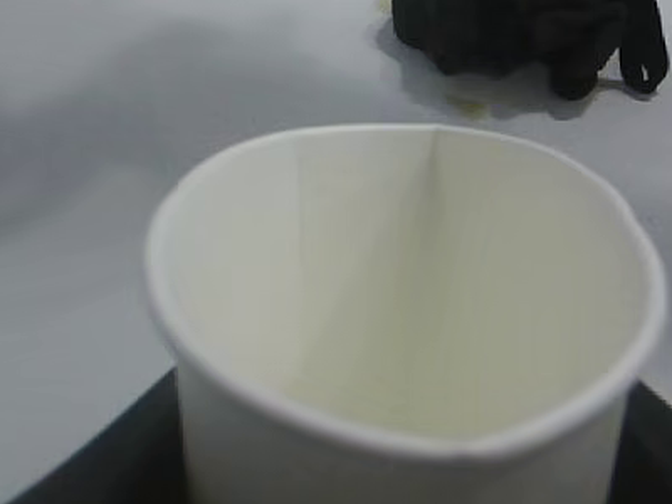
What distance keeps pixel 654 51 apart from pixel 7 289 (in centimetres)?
23.2

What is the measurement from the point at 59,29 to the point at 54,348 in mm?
142

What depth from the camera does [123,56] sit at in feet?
1.030

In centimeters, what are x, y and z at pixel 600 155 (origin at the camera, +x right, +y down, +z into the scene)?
(9.2, -3.4, 28.5)

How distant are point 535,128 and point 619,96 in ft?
0.126

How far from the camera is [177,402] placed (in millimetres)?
101

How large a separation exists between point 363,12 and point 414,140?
21.7 cm

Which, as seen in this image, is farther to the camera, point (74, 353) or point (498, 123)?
point (498, 123)

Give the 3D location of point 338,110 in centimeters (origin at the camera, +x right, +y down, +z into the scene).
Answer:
(0.1, -5.1, 29.8)

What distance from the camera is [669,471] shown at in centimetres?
8.2

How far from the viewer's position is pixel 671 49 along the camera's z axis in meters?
0.319

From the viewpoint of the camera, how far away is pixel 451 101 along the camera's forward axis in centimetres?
30.1

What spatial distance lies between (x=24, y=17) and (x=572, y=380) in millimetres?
285

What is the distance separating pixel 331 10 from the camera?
0.332m

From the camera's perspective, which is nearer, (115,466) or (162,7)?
(115,466)

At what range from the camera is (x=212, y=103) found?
0.300 metres

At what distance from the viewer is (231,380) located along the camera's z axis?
7.7cm

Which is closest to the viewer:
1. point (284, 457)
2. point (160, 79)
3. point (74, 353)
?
point (284, 457)

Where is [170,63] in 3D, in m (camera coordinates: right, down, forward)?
(-0.061, -0.070, 0.313)

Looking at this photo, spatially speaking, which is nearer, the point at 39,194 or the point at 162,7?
the point at 39,194

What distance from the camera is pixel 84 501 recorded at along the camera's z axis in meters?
0.081

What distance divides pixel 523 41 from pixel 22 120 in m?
0.175

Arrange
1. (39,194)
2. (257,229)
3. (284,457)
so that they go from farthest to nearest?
(39,194), (257,229), (284,457)
